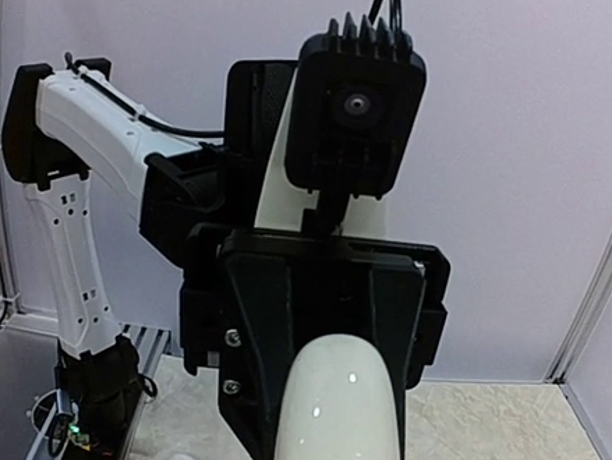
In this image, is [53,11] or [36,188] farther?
[53,11]

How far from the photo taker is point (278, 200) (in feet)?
0.586

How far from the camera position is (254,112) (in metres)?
0.233

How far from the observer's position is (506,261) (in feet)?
2.366

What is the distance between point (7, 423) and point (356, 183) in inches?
24.65

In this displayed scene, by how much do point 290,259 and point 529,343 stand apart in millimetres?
784

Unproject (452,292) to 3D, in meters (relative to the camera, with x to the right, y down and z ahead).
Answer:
(0.237, 0.100, 0.744)

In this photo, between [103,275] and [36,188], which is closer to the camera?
[36,188]

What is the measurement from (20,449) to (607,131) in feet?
3.125

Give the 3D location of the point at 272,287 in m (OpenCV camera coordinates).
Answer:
(-0.010, 0.018, 0.144)

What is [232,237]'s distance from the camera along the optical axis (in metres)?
0.171

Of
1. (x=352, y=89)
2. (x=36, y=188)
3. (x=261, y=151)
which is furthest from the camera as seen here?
(x=36, y=188)

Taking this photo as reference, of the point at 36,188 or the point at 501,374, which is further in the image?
the point at 501,374

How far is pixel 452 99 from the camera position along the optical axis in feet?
2.014

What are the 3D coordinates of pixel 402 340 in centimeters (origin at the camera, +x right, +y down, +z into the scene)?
(2.8, 3.2, 13.4)

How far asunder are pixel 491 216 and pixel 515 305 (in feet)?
0.600

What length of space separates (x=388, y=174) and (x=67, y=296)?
16.50 inches

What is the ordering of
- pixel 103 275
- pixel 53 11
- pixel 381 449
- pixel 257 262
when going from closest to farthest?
pixel 381 449
pixel 257 262
pixel 53 11
pixel 103 275

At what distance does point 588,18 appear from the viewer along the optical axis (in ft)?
1.828

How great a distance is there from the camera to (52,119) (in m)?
0.360

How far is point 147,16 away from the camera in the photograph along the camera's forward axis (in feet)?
1.842

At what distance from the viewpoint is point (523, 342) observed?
79.2 cm

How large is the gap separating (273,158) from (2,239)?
0.702 meters
